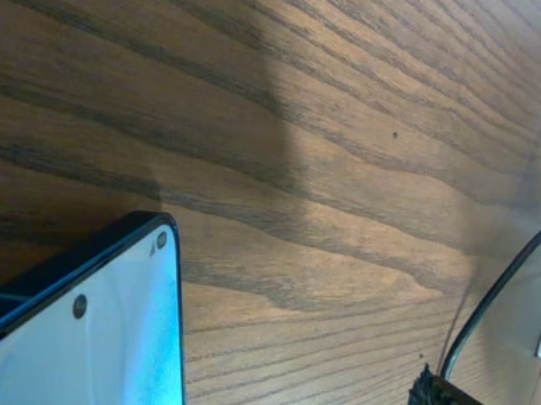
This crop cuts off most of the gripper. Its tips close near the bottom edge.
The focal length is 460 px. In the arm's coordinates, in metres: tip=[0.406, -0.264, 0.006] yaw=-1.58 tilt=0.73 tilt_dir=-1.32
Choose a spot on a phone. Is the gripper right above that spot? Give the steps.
Phone: pixel (27, 398)
Where the gripper would land: (198, 373)
Offset right in the image ≈ -0.040 m
Offset up in the image ≈ 0.020 m, ignoring height (the point only appears below the landing spot because of the viewpoint)
Image right, in the arm's axes = (cos(yaw), sin(yaw)) = (cos(-1.58), sin(-1.58)) = (-0.009, -1.000)
Image up, in the arm's axes = (-sin(yaw), cos(yaw)) = (1.000, -0.009)
Move = offset right × image right + offset up × image up = -0.040 × (-0.009, -1.000) + 0.020 × (1.000, -0.009) = (0.020, 0.040) m
Goal = tip + move = (0.406, -0.264) + (0.020, 0.040) = (0.426, -0.224) m
Length of the move = √(0.020² + 0.040²) = 0.045 m
Lined up (within 0.02 m)? 0.045 ≥ 0.02, so no
